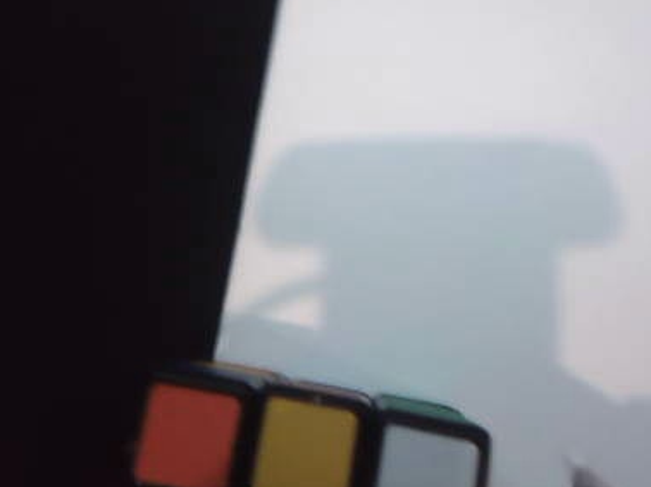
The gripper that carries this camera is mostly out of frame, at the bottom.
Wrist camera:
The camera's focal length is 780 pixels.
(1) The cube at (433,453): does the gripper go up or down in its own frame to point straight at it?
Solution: Down
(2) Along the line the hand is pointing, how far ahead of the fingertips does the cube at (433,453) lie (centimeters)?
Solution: Roughly 2.2 centimeters
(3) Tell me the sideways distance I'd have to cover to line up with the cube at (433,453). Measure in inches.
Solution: Right by 0.9 inches
